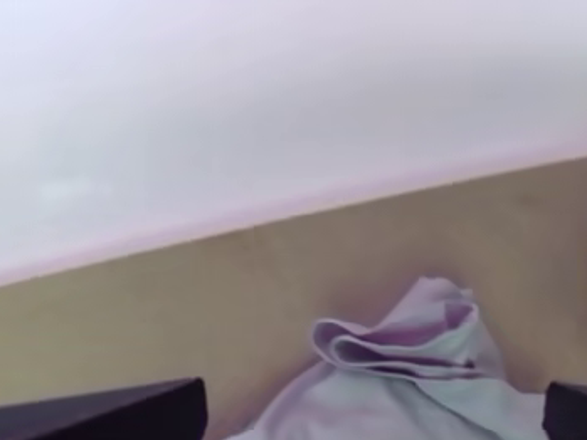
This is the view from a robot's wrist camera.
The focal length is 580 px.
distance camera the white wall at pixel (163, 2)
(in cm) 31.5 centimetres from the camera.
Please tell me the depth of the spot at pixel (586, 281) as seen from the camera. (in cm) It's 52.5 centimetres away.
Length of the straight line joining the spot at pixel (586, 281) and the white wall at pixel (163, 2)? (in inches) 18.2 inches or so.
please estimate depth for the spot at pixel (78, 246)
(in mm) Close to 439 millimetres.
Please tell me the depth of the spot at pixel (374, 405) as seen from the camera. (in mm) Close to 408 millimetres.
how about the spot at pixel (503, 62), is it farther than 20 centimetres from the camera Yes
